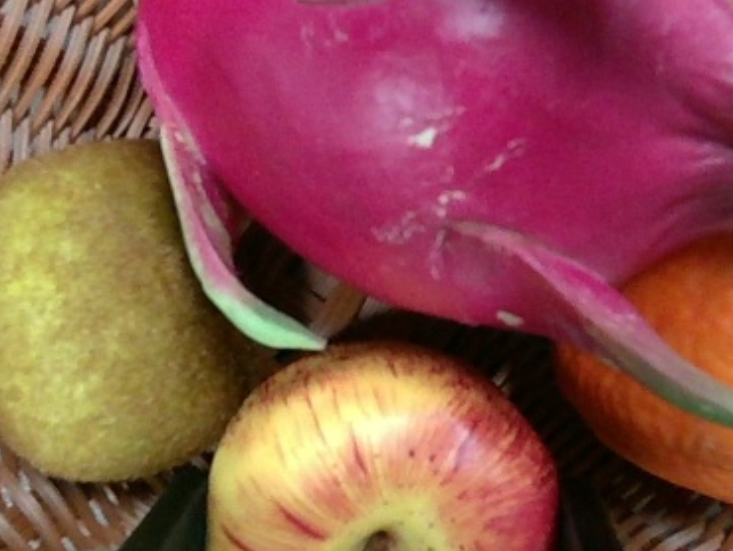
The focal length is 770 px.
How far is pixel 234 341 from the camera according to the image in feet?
0.52

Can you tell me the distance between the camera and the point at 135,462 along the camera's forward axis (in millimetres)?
150

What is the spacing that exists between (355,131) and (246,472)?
6.4 cm

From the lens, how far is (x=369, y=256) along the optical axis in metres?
0.12

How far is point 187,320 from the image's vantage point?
0.15 meters

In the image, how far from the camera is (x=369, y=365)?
143 millimetres

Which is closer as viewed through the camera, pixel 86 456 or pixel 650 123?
pixel 650 123

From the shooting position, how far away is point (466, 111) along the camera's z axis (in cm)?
10.0

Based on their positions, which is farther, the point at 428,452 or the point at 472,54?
the point at 428,452

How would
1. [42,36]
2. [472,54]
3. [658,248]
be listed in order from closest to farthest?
[472,54]
[658,248]
[42,36]

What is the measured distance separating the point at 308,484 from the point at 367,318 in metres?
0.07

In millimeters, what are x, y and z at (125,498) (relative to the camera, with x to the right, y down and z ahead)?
(-51, 48, 172)

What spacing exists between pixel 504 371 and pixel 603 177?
10.3 cm

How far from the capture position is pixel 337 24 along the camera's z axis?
10.2cm

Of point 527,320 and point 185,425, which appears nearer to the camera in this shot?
point 527,320

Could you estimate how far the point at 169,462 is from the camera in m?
0.16

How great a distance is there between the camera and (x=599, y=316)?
11.0cm

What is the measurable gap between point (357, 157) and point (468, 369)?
5.9 centimetres

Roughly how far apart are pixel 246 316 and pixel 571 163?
5.6cm

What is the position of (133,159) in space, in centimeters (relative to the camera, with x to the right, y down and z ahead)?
(-4.5, -2.3, 15.3)

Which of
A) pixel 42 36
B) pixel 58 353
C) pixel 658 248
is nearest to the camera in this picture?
pixel 658 248

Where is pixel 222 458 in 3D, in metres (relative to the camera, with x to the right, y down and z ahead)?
(-0.025, 0.033, 0.141)

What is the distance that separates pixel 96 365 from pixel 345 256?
0.05 m
